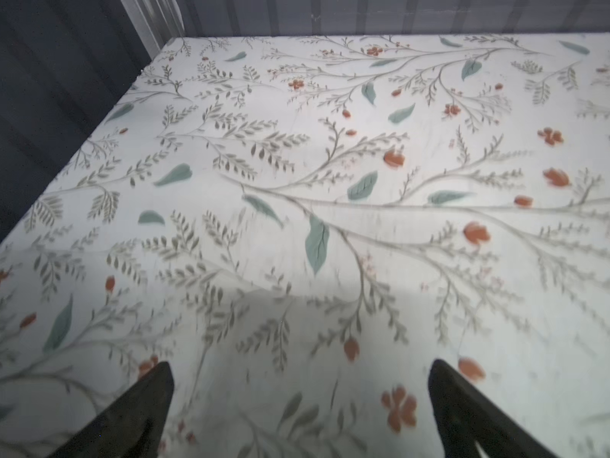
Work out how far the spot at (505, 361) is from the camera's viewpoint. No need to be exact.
Somewhere near 5 in.
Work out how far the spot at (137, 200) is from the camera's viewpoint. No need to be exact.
Somewhere near 8 in.
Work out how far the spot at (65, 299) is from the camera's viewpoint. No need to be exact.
Somewhere near 6 in.
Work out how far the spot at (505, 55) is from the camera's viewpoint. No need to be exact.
Somewhere near 10 in.
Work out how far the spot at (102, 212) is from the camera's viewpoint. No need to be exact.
Somewhere near 8 in.
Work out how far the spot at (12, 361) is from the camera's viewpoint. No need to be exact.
Somewhere near 6 in.
